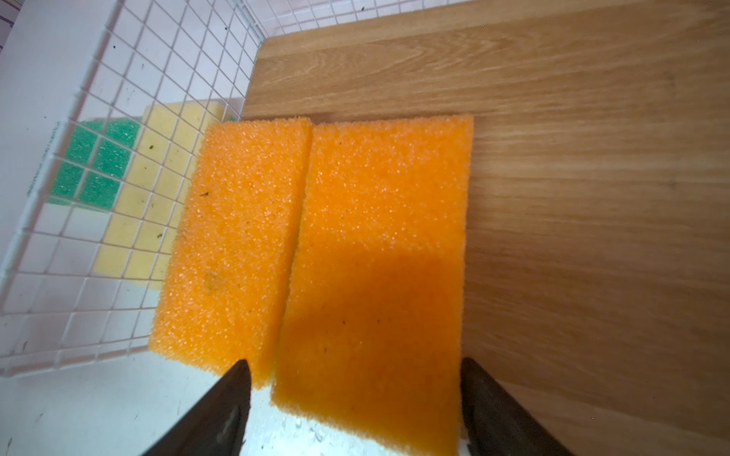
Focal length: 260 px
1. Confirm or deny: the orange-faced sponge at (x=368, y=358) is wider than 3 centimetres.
Yes
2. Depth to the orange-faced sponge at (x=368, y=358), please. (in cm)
It's 9.3 centimetres away.
